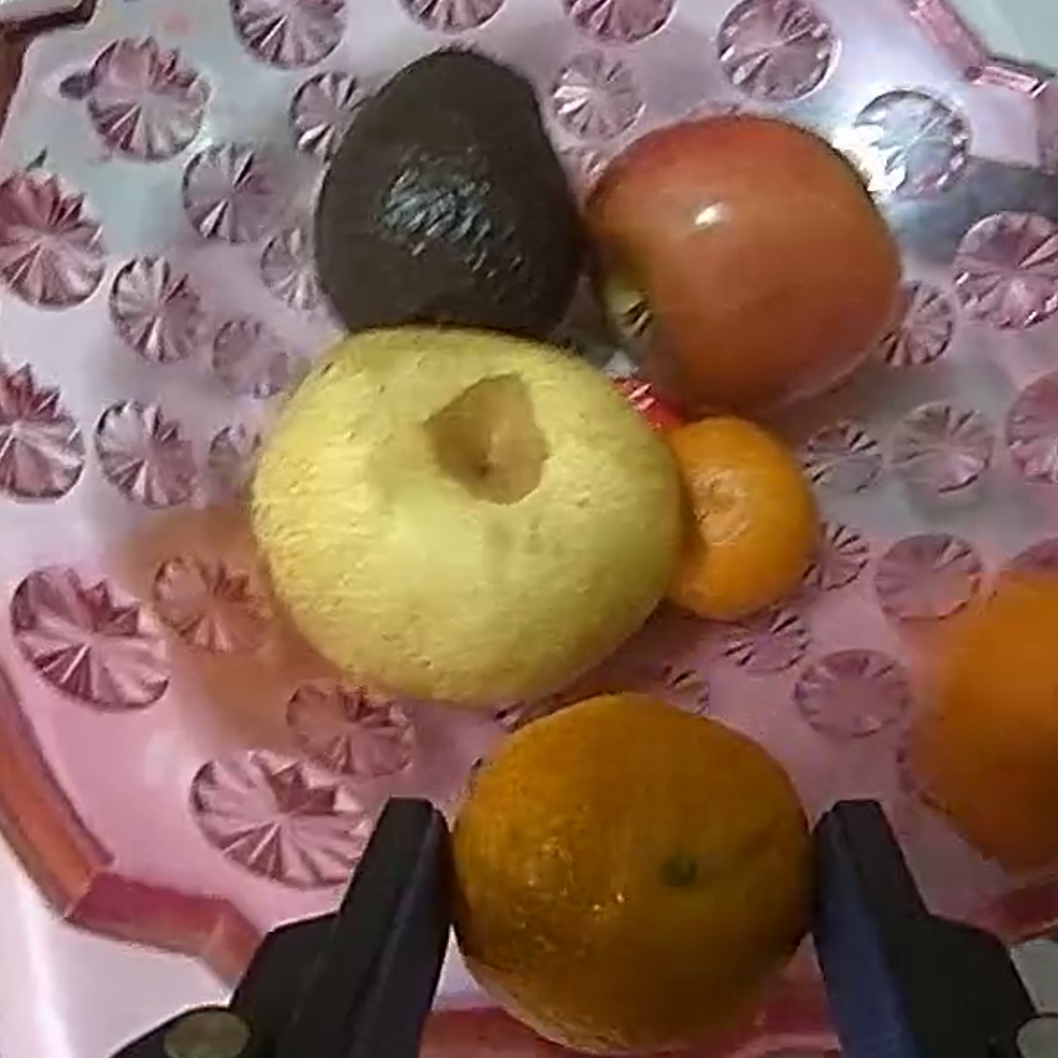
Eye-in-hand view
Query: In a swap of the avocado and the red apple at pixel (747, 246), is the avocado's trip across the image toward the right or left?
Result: Right.
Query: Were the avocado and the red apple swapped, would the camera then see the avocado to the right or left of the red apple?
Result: Right.
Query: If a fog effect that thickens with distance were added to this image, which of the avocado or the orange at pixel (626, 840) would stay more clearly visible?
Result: The orange.
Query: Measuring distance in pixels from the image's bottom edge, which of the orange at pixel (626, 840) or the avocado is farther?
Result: The avocado.
